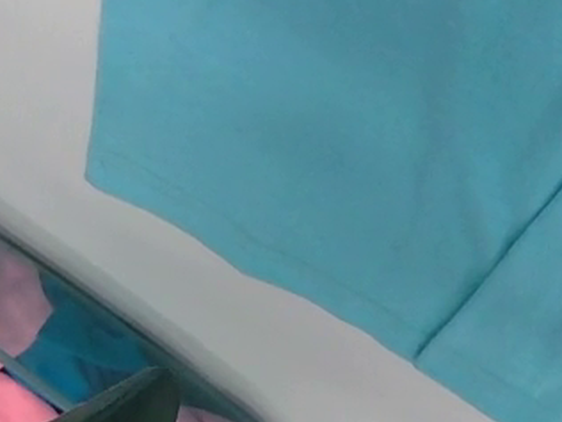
- measured distance the spot at pixel (x=321, y=141) to the turquoise hem at (x=427, y=187): 1.8in.
- distance camera to the turquoise hem at (x=427, y=187): 9.8in.
- depth order the spot at pixel (x=168, y=189) vs the spot at pixel (x=457, y=294) - farther: The spot at pixel (x=168, y=189).
